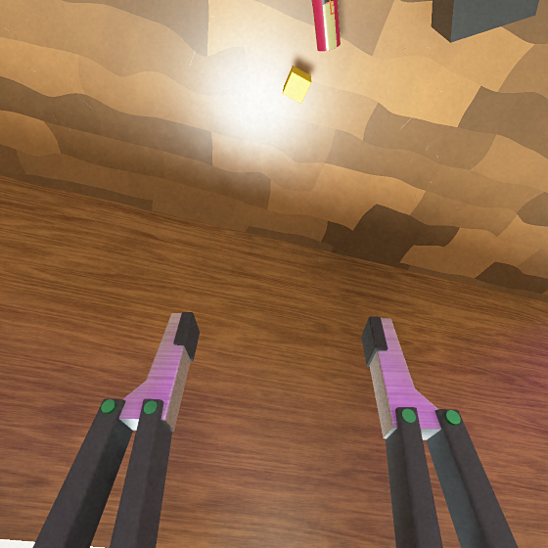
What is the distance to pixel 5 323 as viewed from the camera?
0.30 metres

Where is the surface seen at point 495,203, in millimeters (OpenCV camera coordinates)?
(290, -93, 399)

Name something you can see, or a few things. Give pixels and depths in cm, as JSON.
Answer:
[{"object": "cube", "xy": [296, 84], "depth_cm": 29.3}]

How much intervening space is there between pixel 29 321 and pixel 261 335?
23.9cm

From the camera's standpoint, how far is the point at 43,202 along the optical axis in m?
0.41

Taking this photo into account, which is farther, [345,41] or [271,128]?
[271,128]

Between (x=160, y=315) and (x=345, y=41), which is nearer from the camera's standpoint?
(x=345, y=41)

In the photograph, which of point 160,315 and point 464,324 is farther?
point 464,324

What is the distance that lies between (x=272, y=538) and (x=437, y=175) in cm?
41.2

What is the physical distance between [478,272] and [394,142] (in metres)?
0.29

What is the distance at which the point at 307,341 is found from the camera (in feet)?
1.22

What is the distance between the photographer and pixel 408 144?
34.9 centimetres

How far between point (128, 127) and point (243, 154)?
0.445 ft

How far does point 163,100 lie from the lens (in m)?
0.33

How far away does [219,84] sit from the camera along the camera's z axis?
0.32 m

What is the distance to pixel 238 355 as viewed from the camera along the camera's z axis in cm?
33.9

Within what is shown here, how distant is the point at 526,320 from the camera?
1.635 ft

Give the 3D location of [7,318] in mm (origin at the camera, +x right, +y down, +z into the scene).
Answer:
(-266, 44, 304)
